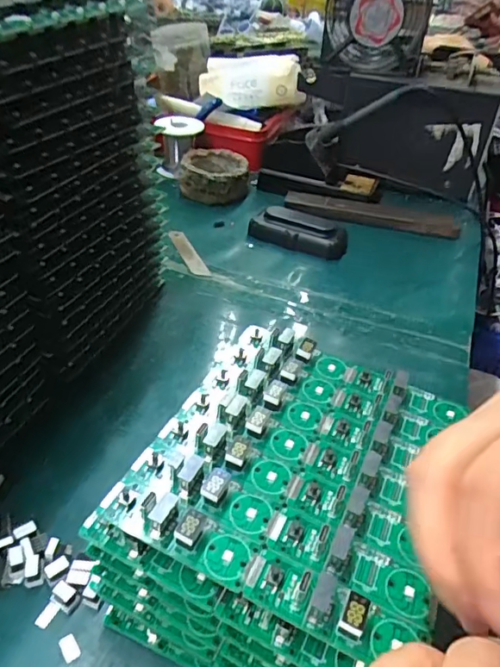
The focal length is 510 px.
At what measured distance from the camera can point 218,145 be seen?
668 millimetres

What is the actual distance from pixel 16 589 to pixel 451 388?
0.323 m

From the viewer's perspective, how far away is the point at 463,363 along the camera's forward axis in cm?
43.2

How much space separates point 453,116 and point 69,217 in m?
0.473

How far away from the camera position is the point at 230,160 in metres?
0.652

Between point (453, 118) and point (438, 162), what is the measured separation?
94 millimetres

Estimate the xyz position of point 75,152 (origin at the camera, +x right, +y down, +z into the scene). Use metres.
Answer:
(-0.109, -0.114, 0.319)

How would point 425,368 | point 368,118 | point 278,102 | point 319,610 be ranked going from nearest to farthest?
1. point 319,610
2. point 425,368
3. point 368,118
4. point 278,102

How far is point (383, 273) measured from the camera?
1.728 feet

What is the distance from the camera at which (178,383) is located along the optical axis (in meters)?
0.392

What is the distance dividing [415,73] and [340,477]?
554 mm

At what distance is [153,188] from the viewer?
0.420m

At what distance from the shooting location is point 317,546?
0.209m

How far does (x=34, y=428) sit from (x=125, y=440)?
0.062 m

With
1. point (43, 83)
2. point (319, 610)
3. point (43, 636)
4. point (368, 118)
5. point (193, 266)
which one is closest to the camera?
point (319, 610)

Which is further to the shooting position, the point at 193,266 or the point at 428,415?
the point at 193,266

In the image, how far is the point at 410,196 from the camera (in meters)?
0.665

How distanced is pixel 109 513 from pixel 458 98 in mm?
593

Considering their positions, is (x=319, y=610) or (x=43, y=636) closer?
(x=319, y=610)

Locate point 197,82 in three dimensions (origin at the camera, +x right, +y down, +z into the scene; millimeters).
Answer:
(-74, -357, 724)

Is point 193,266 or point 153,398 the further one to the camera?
point 193,266

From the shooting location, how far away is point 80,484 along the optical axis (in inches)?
12.65

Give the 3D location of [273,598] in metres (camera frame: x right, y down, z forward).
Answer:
(0.009, 0.100, 0.192)
